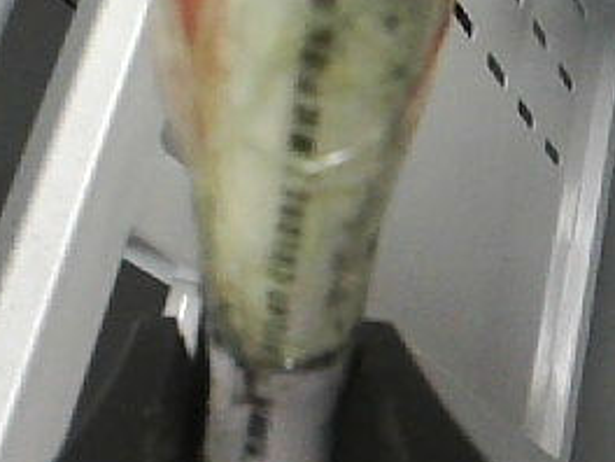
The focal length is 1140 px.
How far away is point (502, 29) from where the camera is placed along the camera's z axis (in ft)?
1.551

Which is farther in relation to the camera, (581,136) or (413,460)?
(581,136)

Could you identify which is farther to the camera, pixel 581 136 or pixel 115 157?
pixel 581 136

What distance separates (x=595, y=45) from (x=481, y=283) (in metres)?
0.177

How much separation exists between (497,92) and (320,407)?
378 mm

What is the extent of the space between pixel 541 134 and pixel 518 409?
0.402 feet

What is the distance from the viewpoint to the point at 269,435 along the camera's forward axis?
11.0 cm

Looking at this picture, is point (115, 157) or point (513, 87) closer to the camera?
point (115, 157)

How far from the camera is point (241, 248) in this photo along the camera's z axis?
96mm

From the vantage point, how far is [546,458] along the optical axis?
0.525 metres

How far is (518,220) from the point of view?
20.03 inches

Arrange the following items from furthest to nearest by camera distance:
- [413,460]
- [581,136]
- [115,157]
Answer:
[581,136]
[115,157]
[413,460]

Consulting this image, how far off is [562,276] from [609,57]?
0.386ft

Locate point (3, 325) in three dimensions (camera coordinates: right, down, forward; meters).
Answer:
(-0.059, 0.018, 0.227)

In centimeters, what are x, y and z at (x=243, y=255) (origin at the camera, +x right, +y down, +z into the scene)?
(-0.5, 0.2, 9.6)

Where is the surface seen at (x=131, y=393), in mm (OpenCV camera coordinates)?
(-15, 13, 97)

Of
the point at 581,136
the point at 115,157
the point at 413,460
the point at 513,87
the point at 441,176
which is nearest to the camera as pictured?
the point at 413,460

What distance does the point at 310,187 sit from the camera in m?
0.090

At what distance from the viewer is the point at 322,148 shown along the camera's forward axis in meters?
0.088

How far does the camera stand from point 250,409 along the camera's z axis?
108 mm

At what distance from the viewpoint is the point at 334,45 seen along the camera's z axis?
0.267ft

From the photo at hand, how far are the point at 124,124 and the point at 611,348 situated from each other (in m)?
0.738
